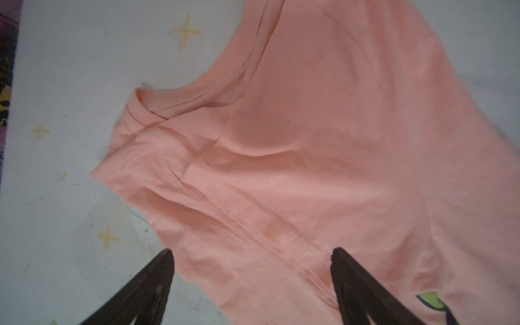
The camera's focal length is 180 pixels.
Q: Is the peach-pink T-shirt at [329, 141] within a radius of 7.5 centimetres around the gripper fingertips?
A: no
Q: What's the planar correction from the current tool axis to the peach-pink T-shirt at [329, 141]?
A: 6.9 centimetres to the right, then 2.7 centimetres up
